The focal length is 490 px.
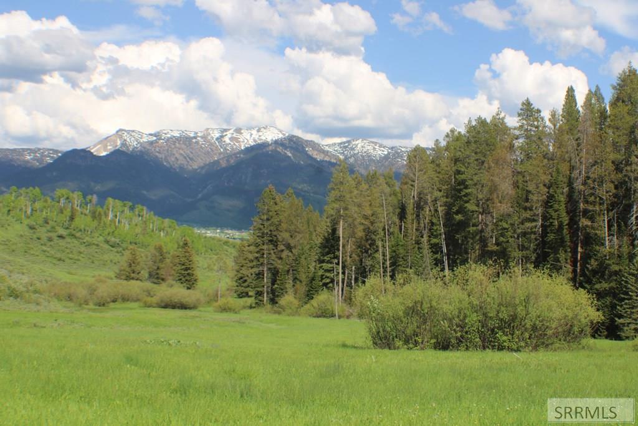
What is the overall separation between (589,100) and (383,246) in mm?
34575

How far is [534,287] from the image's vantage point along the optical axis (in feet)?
85.4

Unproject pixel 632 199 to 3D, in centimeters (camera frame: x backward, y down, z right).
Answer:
(-4756, -133, 3046)

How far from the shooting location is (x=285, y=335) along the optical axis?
39344mm

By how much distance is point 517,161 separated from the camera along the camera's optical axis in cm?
6153

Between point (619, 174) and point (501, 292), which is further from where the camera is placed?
point (619, 174)

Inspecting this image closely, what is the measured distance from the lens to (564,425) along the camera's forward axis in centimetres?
903

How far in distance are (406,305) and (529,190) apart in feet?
124

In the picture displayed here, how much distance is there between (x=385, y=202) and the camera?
255 ft

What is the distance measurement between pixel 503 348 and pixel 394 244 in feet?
162

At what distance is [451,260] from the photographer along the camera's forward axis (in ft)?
230

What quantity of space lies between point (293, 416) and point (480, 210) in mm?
55368

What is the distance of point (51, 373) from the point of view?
1323cm

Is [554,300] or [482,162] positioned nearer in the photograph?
[554,300]

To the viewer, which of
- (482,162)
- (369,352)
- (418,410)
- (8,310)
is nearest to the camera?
(418,410)

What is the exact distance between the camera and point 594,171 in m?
50.7

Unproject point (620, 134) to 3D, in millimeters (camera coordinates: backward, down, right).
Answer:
(-48438, -7763, 29788)

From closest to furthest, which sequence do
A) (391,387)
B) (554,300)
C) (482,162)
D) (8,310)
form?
(391,387), (554,300), (8,310), (482,162)

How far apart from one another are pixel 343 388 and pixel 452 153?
226ft

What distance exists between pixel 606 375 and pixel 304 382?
9.62 metres

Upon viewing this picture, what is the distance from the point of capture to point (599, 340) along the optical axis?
125ft

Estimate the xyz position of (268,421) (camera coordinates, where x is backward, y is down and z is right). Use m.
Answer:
(-8.77, 3.73, -0.90)
